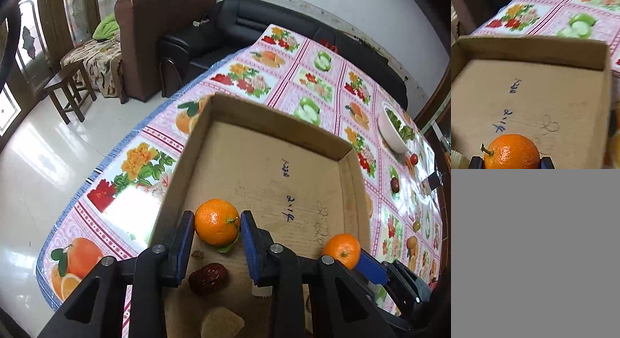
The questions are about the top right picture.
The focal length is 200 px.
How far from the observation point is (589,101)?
0.636 feet

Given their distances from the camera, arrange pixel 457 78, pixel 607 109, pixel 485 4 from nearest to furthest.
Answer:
pixel 607 109 → pixel 457 78 → pixel 485 4

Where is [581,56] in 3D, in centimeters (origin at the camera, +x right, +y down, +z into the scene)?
(5.2, -3.2, 21.7)

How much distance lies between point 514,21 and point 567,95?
0.651 ft

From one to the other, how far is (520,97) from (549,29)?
0.142 meters

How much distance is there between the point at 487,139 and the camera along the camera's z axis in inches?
7.17

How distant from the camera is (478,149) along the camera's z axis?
17.6cm

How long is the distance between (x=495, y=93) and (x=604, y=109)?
124 mm

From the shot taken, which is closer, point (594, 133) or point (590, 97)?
point (594, 133)

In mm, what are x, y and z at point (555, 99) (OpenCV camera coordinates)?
(20, 15, 202)

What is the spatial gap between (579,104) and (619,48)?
0.108 metres

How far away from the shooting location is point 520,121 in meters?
0.191

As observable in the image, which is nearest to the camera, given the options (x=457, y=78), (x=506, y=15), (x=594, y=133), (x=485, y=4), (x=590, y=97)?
(x=594, y=133)

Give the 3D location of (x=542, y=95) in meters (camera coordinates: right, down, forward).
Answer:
(0.007, 0.012, 0.208)

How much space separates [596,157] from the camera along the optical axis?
12.6cm

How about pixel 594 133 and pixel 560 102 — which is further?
pixel 560 102

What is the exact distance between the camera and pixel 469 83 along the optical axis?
24.6 cm

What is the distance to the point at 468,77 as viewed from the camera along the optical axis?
255 millimetres

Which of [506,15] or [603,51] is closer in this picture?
[603,51]

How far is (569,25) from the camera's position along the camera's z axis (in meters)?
0.298

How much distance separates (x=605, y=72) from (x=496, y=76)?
0.424 ft

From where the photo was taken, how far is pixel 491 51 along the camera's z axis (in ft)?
0.864
